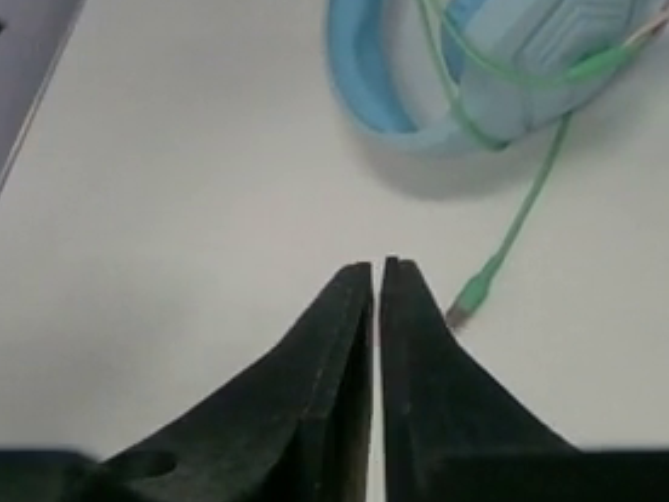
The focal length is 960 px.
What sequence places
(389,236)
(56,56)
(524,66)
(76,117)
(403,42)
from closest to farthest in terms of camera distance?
(524,66) → (389,236) → (403,42) → (76,117) → (56,56)

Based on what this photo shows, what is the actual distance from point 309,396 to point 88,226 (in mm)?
635

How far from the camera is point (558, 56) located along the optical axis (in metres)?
0.417

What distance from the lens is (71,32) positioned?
0.830 metres

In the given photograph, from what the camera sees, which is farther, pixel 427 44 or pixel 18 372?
pixel 18 372

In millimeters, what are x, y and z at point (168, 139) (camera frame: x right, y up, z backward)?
(-117, 80, -687)

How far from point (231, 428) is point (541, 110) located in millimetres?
384

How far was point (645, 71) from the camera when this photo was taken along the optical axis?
1.524ft

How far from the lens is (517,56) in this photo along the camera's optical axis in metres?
0.415

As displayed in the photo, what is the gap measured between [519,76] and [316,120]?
0.202 metres

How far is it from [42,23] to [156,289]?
37.5cm

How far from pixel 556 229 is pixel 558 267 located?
0.020m

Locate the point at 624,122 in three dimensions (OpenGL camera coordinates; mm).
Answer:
(143, 64, -462)

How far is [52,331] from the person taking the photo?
687 mm

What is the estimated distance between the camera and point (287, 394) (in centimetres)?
9.5

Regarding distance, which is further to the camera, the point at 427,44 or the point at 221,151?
the point at 221,151

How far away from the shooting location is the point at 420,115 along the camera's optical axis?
0.546m

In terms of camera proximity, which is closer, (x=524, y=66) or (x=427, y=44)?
(x=524, y=66)

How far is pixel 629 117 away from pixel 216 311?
0.272 m

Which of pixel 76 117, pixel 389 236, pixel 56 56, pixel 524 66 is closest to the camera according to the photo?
pixel 524 66

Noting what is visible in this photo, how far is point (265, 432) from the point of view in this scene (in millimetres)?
86

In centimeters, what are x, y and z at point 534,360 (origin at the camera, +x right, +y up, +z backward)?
(9.4, -5.0, -44.8)

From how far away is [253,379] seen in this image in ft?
0.326
